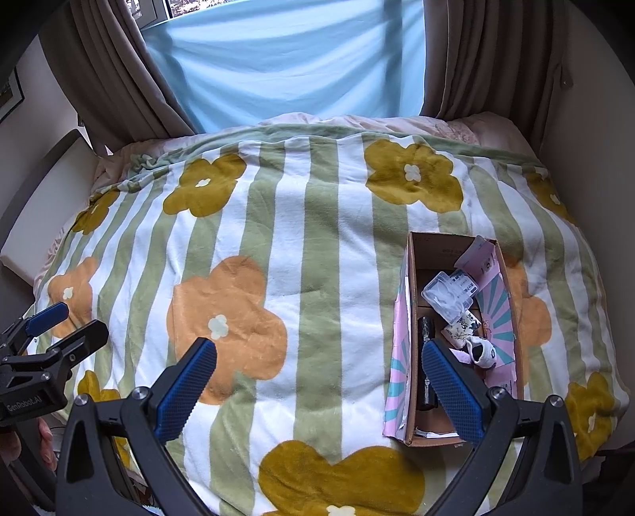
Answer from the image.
Query: So how far away from us is pixel [197, 422] in this picture? Round it.
Result: 33 cm
Query: Depth-wise, pixel [177, 293] or pixel [195, 84]: which comes first?
Result: Pixel [177, 293]
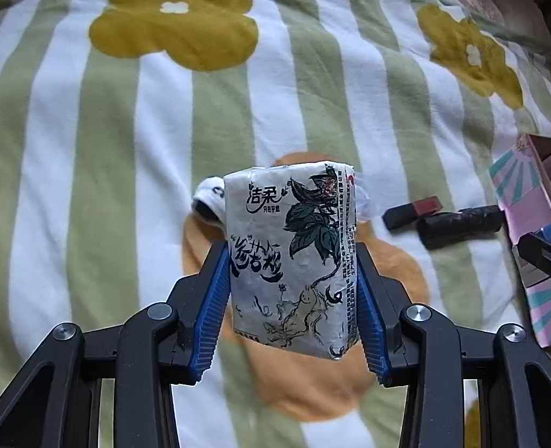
Query: So how far away from us is pixel [139, 126] in this picture? Round it.
Result: 35 cm
Query: Depth-wise, pixel [465, 25] or pixel [29, 60]: which comes first?
Result: Pixel [29, 60]
